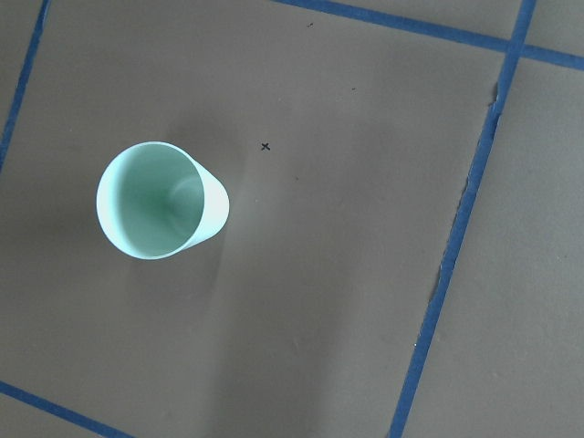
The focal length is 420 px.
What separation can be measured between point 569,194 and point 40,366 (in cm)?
45.9

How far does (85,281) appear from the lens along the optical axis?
369mm

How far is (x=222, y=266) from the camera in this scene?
0.351 meters

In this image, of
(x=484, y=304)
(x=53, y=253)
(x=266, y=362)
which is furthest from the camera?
(x=53, y=253)

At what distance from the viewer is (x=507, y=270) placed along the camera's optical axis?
319 millimetres

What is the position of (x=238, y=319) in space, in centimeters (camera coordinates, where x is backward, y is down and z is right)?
(-34.8, 8.4, -4.5)

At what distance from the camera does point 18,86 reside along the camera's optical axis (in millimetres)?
384

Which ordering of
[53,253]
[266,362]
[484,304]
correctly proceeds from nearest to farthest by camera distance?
[484,304] < [266,362] < [53,253]

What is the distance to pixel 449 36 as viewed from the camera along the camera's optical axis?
0.329m

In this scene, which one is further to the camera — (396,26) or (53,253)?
(53,253)

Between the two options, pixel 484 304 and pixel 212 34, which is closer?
pixel 484 304

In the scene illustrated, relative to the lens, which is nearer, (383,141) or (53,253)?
(383,141)

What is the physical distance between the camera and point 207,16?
359 millimetres

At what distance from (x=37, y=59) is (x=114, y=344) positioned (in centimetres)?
26.5

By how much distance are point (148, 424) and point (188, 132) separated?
0.821 ft

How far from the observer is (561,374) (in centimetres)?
31.1

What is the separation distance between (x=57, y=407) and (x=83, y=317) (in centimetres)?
8.4

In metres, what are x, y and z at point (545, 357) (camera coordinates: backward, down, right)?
(-0.313, 0.104, 0.188)

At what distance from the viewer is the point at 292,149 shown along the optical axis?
345 millimetres

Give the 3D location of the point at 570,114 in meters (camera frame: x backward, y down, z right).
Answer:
(-0.315, -0.077, 0.208)

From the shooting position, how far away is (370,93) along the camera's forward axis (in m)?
0.337

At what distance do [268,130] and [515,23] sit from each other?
0.679 ft

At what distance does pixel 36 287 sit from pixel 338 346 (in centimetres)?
27.0
